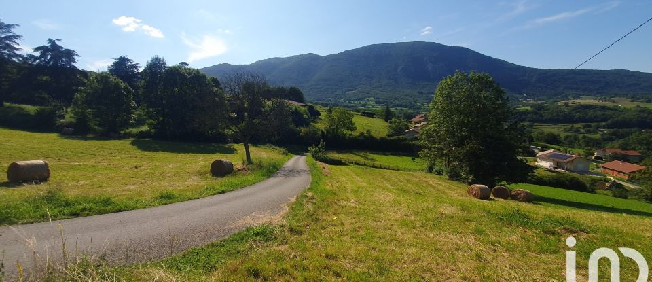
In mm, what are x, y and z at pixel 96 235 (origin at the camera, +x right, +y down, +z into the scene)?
(-7197, 2955, 8477)

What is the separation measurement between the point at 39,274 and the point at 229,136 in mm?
55142

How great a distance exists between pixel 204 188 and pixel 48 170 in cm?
1200

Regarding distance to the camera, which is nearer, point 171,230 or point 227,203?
point 171,230

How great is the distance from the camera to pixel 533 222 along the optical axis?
371 inches

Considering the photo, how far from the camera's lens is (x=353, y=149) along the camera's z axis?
69.2 metres

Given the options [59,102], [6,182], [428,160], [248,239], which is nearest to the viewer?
[248,239]

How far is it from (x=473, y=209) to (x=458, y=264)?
631 centimetres

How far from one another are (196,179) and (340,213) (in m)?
14.8

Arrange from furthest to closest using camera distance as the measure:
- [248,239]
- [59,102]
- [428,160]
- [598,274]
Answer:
[59,102], [428,160], [248,239], [598,274]

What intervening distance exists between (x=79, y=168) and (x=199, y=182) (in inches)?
492

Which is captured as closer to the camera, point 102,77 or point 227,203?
point 227,203

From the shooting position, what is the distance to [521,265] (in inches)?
245

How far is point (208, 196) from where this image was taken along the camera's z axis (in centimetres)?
1534

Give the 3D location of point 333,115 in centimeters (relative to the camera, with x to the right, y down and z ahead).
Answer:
(196, -711, 7456)

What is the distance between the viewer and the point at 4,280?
17.4 feet

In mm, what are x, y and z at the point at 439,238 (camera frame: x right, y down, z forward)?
(3465, 2976, 8297)

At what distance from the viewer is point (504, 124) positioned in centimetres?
2884

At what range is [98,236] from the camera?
843cm

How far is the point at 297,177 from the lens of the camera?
79.7 feet

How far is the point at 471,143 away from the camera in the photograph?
27594 millimetres

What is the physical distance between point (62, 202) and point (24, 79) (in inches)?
2775

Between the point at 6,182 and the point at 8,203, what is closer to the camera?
the point at 8,203
